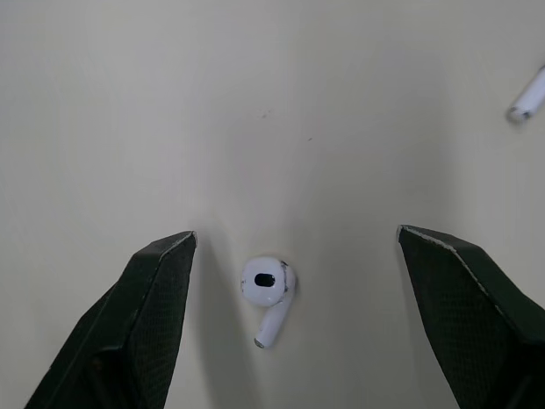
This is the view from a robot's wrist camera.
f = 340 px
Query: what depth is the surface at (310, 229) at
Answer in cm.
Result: 10.6
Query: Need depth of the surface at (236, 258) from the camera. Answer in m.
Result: 0.108
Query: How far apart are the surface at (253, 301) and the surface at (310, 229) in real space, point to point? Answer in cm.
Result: 2.8
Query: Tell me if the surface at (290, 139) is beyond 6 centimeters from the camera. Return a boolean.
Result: true
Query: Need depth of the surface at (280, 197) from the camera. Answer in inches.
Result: 4.2
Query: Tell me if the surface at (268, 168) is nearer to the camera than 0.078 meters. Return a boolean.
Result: false
